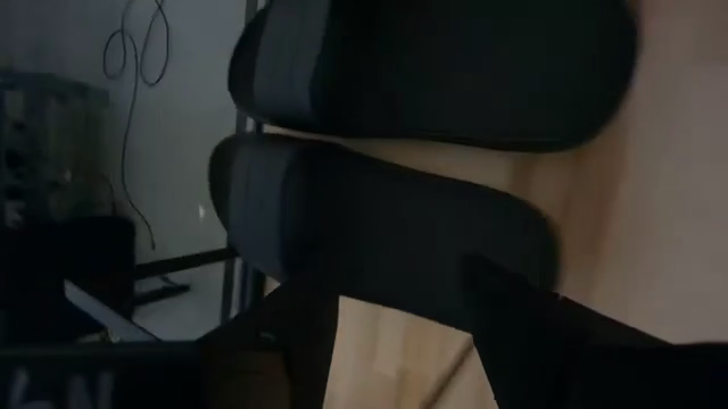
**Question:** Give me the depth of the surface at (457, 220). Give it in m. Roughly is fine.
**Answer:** 0.19 m

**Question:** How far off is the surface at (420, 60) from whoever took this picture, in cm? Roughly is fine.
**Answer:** 19 cm

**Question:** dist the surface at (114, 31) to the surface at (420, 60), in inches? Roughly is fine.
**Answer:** 102 in

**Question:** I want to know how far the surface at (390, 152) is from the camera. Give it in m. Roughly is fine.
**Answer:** 0.24 m

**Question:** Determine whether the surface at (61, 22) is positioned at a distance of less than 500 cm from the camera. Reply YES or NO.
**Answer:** YES

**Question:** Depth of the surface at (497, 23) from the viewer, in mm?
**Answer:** 173 mm

